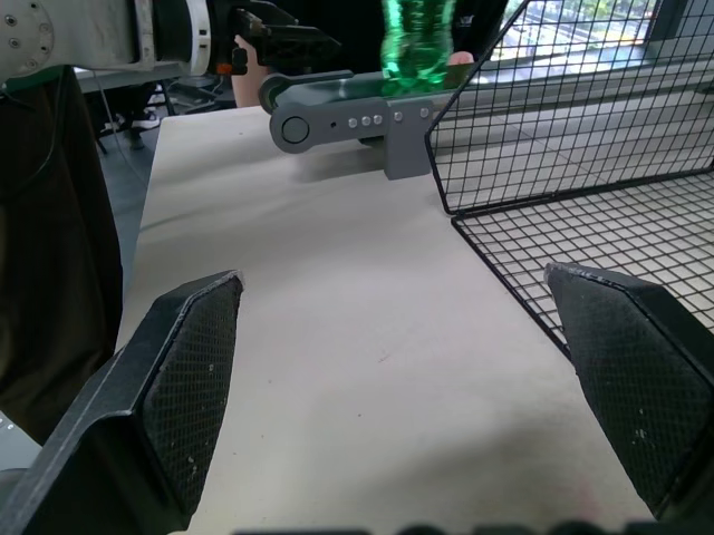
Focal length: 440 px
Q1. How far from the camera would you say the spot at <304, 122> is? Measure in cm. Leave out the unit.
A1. 34.9

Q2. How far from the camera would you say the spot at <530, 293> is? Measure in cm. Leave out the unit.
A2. 26.6

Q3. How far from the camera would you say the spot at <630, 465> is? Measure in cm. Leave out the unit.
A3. 7.4

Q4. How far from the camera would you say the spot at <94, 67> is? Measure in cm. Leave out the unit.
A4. 27.8

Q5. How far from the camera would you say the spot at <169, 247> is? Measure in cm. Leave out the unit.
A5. 32.8

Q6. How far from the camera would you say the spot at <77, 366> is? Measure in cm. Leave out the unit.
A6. 77.2

